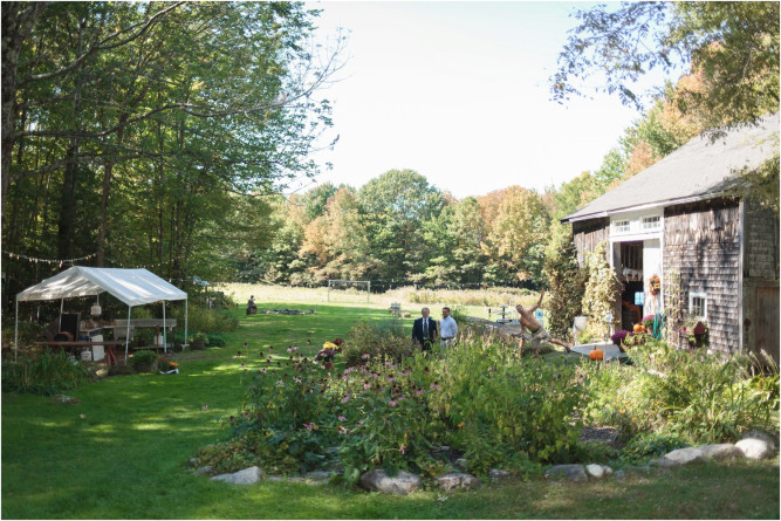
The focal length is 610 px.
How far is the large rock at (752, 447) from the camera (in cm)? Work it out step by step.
Opposite edges: (735, 446), (773, 450)
Actual span ≈ 37.8 cm
Span in pixels = √((773 - 735)² + (450 - 446)²) = 38 px
Distance from the camera = focal length × actual span / span in pixels = 610 × 37.8 / 38 = 606.8 cm
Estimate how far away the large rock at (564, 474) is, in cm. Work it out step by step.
Opposite edges: (545, 474), (587, 474)
Actual span ≈ 38.2 cm
Span in pixels = 587 - 545 = 42 px
Distance from the camera = focal length × actual span / span in pixels = 610 × 38.2 / 42 = 554.8 cm
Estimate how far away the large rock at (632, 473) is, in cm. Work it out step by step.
Opposite edges: (613, 475), (650, 469)
Actual span ≈ 34.7 cm
Span in pixels = √((650 - 613)² + (475 - 469)²) = 37 px
Distance from the camera = focal length × actual span / span in pixels = 610 × 34.7 / 37 = 572.1 cm
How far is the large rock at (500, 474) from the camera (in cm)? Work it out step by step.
Opposite edges: (488, 475), (512, 475)
Actual span ≈ 21.5 cm
Span in pixels = 512 - 488 = 24 px
Distance from the camera = focal length × actual span / span in pixels = 610 × 21.5 / 24 = 546.5 cm
